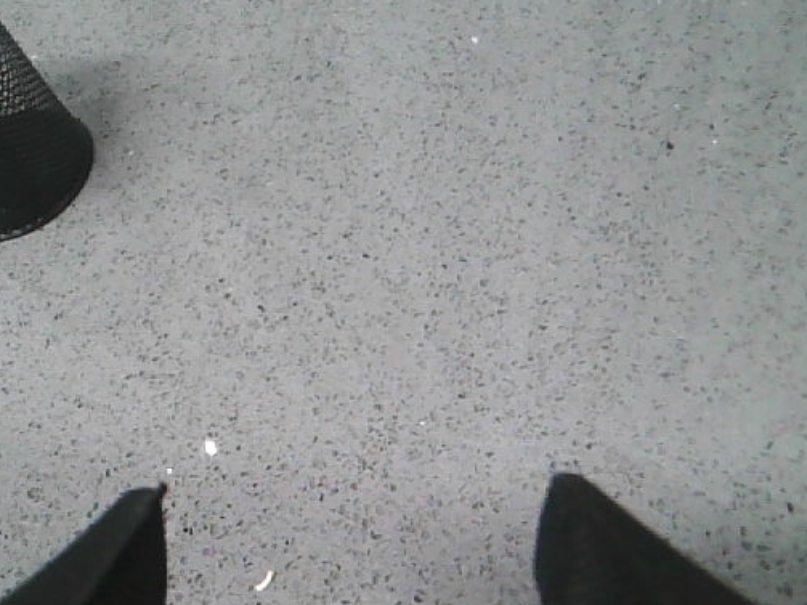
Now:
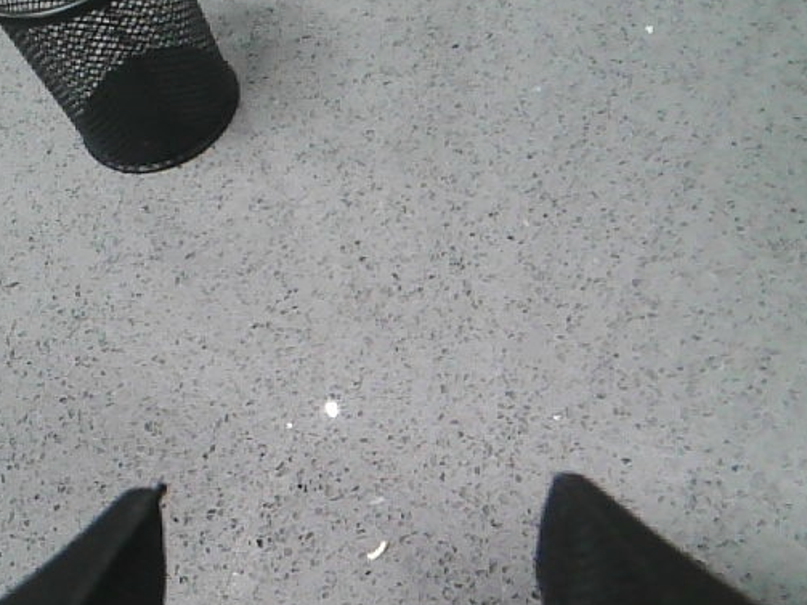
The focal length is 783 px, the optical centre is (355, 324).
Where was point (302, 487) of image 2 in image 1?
[187, 530]
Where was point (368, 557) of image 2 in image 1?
[256, 589]
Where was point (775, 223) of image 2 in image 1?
[604, 208]
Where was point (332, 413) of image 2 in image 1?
[211, 451]
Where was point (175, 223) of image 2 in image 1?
[41, 286]
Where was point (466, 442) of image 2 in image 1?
[340, 460]
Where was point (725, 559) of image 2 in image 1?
hidden
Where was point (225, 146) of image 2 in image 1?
[84, 203]
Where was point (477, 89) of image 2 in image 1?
[321, 116]
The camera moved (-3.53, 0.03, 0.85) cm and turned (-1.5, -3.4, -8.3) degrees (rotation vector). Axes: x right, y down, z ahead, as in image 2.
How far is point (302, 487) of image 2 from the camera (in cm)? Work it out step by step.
Match in image 1: (187, 530)
Lens distortion: small
Without the rotation = (187, 530) rotated by (1.5, 3.4, 8.3) degrees = (210, 483)
Shift in x = 210 − 302 = -92 px
Pixels from centre = 210 − 355 = -145 px
Depth = (focal length × move right − pixels from centre × move ahead) / shift = (783 × (-3.53) − (-145) × 0.85) / (-92) = (-2763.99 − (-123.25)) / (-92) = -2640.74 / (-92) = 28.7 cm
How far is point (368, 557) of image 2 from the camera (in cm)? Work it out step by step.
Match in image 1: (256, 589)
Lens distortion: small
Without the rotation = (256, 589) rotated by (1.5, 3.4, 8.3) degrees = (268, 551)
Shift in x = 268 − 368 = -100 px
Pixels from centre = 268 − 355 = -87 px
Depth = (focal length × move right − pixels from centre × move ahead) / shift = (783 × (-3.53) − (-87) × 0.85) / (-100) = (-2763.99 − (-73.95)) / (-100) = -2690.04 / (-100) = 26.9 cm
